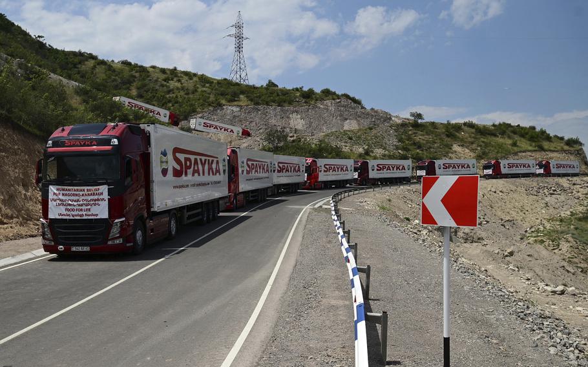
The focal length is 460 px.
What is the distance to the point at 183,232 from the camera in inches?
792

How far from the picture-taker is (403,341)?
23.6 ft

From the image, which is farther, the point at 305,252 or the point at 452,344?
the point at 305,252

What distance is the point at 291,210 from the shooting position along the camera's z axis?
2889cm

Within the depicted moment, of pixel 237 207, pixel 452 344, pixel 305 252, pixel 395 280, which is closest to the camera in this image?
pixel 452 344

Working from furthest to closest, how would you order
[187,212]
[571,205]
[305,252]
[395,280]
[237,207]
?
[571,205]
[237,207]
[187,212]
[305,252]
[395,280]

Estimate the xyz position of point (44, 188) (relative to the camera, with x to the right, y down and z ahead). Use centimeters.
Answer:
(-740, 14, 1371)

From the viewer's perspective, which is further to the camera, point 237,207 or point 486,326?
point 237,207

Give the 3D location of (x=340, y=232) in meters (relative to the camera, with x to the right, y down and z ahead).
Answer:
(1.43, 1.51, 14.33)

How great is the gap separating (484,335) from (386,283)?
3554 mm

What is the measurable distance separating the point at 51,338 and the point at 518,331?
27.0 feet

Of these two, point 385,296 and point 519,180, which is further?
point 519,180

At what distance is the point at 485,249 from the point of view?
3275 cm

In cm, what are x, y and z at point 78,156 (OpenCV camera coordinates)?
(-641, -80, 1376)

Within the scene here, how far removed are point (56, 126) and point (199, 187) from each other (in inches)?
414

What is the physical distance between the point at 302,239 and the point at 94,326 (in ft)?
35.4

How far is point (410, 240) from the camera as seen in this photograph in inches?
829

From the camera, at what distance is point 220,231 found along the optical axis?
20.3m

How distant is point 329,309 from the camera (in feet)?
28.9

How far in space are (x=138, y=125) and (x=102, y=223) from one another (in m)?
3.74

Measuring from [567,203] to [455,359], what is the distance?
68220mm

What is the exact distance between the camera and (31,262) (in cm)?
1385

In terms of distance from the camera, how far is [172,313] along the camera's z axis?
8.63 metres
